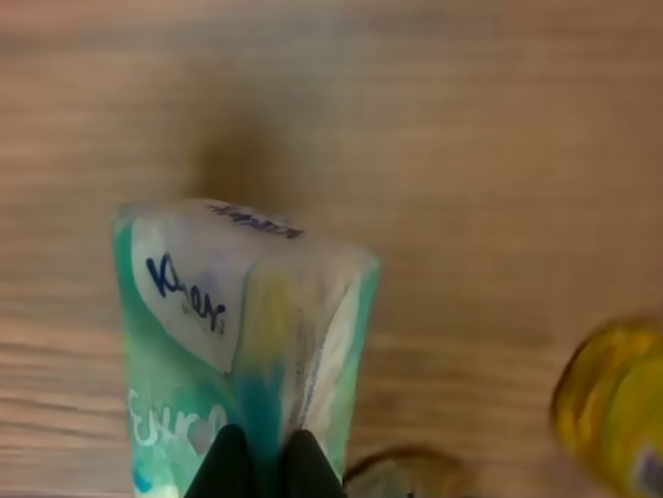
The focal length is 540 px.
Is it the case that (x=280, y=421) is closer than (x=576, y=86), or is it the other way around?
(x=280, y=421)

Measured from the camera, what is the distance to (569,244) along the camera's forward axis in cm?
21.5

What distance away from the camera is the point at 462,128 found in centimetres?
19.7

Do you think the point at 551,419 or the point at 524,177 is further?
the point at 551,419

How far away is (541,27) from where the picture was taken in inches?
7.66

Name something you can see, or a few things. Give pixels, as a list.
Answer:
- pack (240, 361)

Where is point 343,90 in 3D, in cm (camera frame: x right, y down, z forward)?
(0.4, -5.5, 18.7)

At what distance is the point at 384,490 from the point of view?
0.199 m

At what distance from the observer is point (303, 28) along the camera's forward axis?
18.0 cm

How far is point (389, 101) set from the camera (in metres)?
0.190

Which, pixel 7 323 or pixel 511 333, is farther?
pixel 511 333

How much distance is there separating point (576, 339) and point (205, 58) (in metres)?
0.179

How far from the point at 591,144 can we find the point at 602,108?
13mm

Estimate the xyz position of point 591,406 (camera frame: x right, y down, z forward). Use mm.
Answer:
(98, 60, 212)

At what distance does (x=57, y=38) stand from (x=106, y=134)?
0.109 ft

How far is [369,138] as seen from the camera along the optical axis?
0.192 m

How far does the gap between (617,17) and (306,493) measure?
0.201m

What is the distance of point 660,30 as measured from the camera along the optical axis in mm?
202
